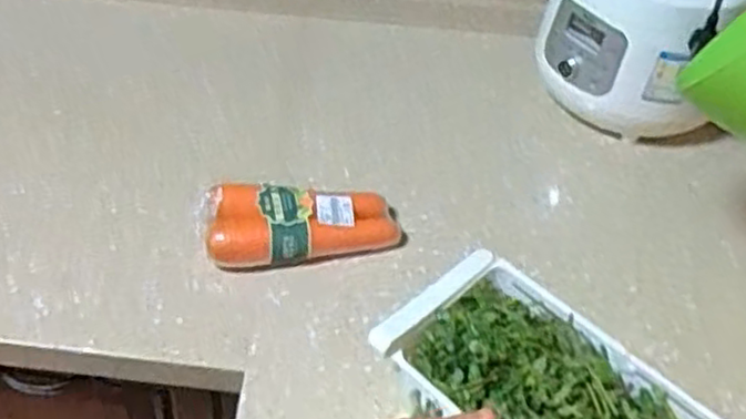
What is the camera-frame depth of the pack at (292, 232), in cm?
78.0
